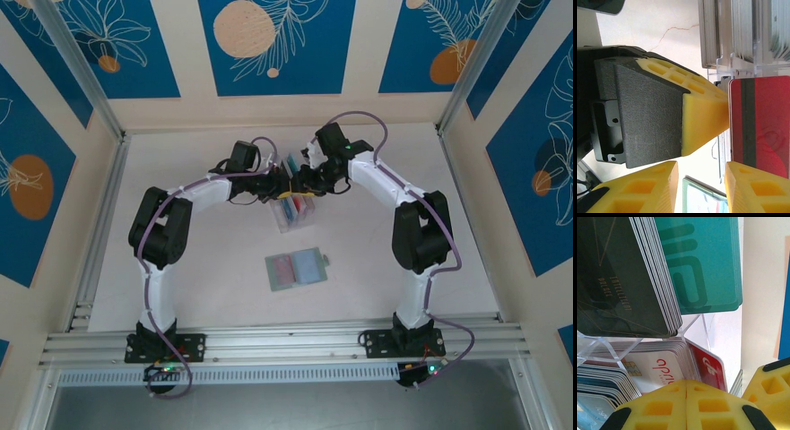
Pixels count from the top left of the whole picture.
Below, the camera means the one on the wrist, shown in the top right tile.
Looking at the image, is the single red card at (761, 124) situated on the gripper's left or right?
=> Right
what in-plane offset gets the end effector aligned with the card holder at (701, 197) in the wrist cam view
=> 0.1cm to the left and 17.4cm down
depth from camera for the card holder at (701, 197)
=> 26.9cm
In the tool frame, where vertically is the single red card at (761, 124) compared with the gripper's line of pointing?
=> 2.5cm up
